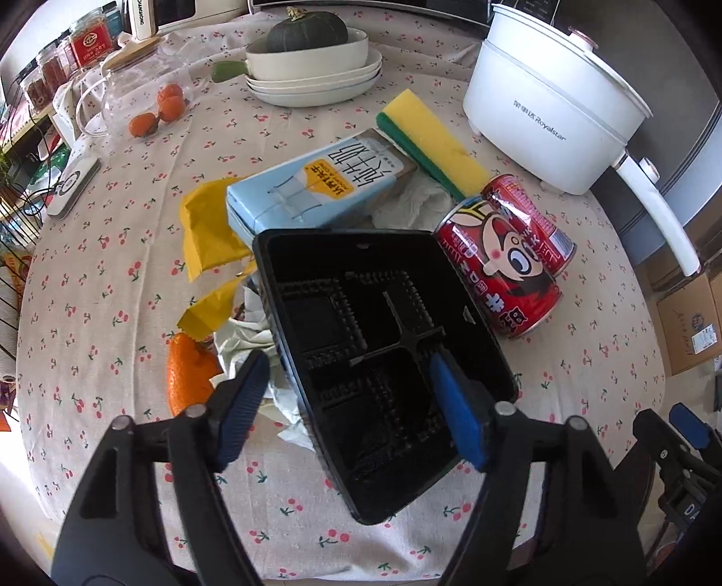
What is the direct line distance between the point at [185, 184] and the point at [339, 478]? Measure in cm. 26.2 centimeters
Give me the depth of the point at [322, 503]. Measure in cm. 12.5 centimeters
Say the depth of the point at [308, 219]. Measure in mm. 126 millimeters
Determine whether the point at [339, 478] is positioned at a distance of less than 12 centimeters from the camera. yes
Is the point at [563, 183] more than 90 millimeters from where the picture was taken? yes
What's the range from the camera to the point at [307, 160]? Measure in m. 0.141 meters
